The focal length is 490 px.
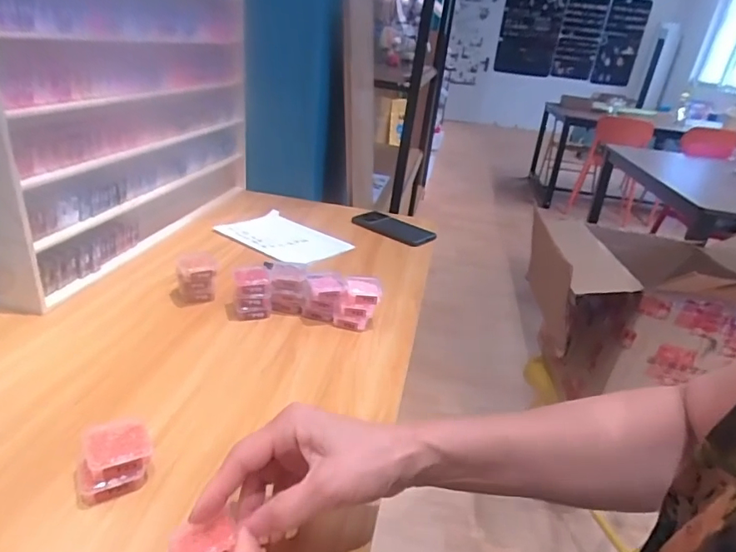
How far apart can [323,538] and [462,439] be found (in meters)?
0.129

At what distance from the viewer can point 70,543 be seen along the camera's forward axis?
0.332 meters

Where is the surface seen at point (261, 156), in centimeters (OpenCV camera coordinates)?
(-26.5, -29.4, 121.7)

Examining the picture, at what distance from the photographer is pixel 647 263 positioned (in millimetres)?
1091

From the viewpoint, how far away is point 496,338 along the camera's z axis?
210.7 centimetres

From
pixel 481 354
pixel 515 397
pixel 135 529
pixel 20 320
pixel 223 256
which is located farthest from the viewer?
pixel 481 354

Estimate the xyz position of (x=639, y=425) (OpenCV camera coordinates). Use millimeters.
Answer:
(182, 101, 328)

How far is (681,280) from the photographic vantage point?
74.1cm

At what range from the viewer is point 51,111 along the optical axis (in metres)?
0.564

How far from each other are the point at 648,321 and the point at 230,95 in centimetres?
86.6

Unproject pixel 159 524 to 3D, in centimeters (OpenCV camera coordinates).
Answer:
(-15.3, 18.3, 35.3)

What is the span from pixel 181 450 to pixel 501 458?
0.268m

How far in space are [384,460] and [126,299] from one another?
46.7cm

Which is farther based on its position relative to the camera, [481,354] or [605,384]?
[481,354]

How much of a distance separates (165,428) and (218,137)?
0.710 meters

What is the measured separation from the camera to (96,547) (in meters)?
0.333

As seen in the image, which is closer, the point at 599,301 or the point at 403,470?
the point at 403,470

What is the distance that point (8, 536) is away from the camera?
1.093ft

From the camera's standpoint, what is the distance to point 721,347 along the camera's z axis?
0.806 metres

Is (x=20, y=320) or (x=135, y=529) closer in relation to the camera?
(x=135, y=529)

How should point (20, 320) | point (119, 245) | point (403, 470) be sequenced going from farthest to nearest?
point (119, 245) → point (20, 320) → point (403, 470)

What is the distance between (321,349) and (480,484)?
0.285 meters

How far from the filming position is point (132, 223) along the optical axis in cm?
74.3
